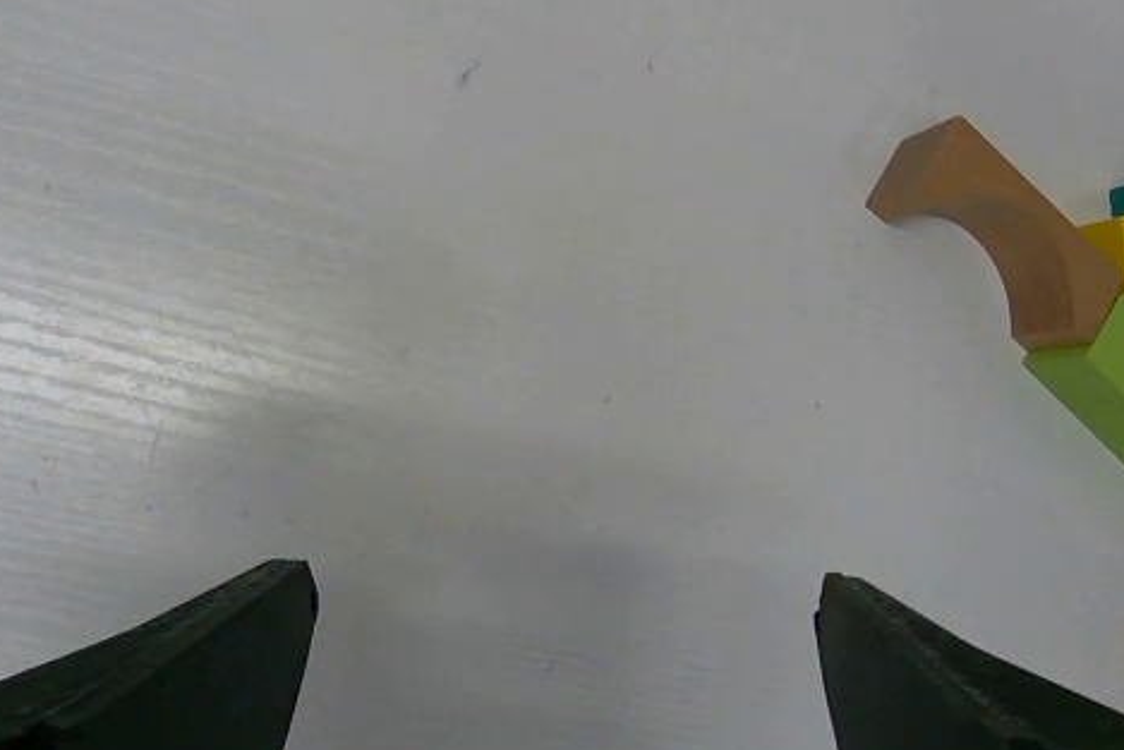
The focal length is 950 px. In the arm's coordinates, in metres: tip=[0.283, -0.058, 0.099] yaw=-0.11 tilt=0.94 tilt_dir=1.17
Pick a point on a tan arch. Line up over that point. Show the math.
Tan arch: at (998, 236)
Where the gripper would land: (440, 552)
Gap right in the picture ≈ 0.163 m
Gap up in the picture ≈ 0.092 m
Picture right, in the arm's axes = (cos(yaw), sin(yaw)) = (cos(-0.11), sin(-0.11)) = (0.994, -0.110)
Picture up, in the arm's axes = (-sin(yaw), cos(yaw)) = (0.110, 0.994)
Move = gap right · picture right + gap up · picture up = 0.163 · (0.994, -0.110) + 0.092 · (0.110, 0.994) = (0.172, 0.074) m
Target = tip + move = (0.283, -0.058) + (0.172, 0.074) = (0.455, 0.016) m
Distance to move = √(0.172² + 0.074²) = 0.187 m
Lined up already (within 0.02 m)? 0.187 ≥ 0.02, so no
